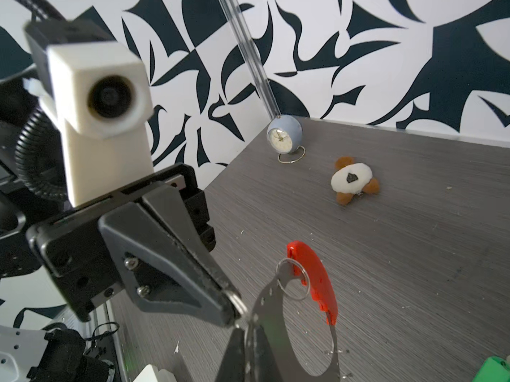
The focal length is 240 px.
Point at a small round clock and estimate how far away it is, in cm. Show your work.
Location: (285, 131)
Edge pixels: (268, 141), (301, 137)
Size in pixels = √((301 - 268)² + (141 - 137)²) = 33 px
Real size ≈ 8.7 cm
Depth = focal length · real size / size in pixels = 240 · 8.7 / 33 = 63.3 cm
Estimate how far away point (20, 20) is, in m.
0.472
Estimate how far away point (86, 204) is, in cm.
13.8
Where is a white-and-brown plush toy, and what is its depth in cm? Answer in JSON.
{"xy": [355, 181], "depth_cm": 46.2}
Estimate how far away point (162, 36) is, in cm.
62.2
